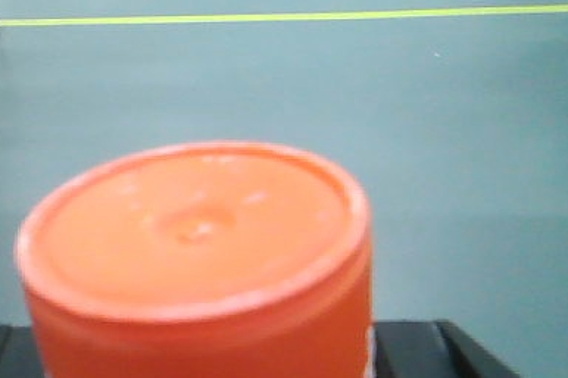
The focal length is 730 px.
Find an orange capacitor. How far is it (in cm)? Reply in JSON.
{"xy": [200, 331], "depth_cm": 7.3}
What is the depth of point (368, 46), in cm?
241.1
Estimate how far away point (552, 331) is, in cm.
137.0
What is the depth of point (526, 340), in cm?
135.6
